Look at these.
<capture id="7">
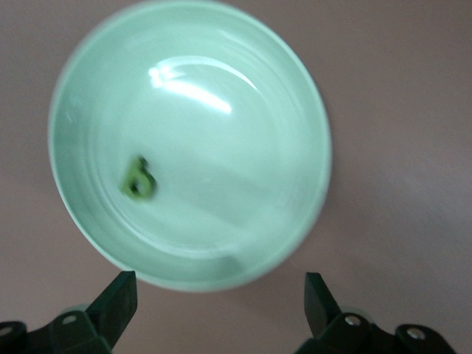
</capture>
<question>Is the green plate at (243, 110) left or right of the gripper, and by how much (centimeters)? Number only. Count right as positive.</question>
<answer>1.4</answer>
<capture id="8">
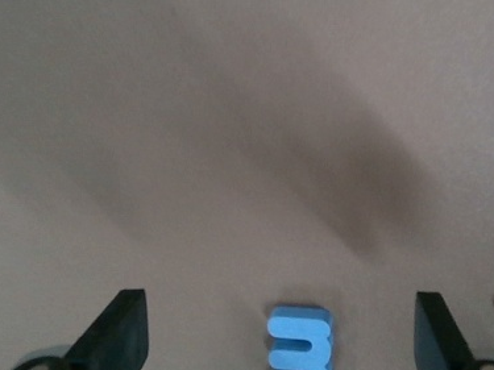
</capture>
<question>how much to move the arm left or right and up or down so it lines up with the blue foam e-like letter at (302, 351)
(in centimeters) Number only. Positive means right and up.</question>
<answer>[0.6, -2.3]</answer>
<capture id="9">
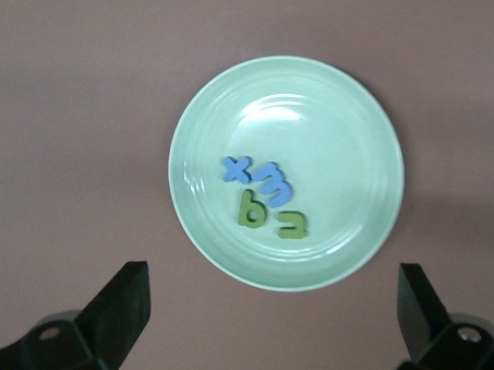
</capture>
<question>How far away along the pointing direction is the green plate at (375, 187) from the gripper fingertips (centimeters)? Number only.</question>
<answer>19.6</answer>
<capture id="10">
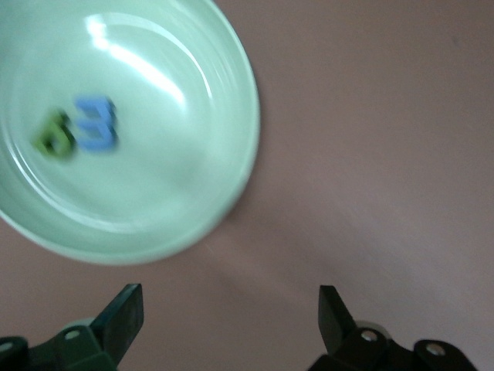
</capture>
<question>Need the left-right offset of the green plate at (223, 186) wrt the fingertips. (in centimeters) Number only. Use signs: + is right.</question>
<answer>-0.8</answer>
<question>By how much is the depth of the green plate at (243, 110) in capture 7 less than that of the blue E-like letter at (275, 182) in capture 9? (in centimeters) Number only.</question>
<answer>16.5</answer>
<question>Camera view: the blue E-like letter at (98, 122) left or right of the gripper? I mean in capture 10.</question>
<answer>left</answer>
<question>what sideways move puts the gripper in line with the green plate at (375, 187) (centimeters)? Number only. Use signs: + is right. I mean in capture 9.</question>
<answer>7.4</answer>
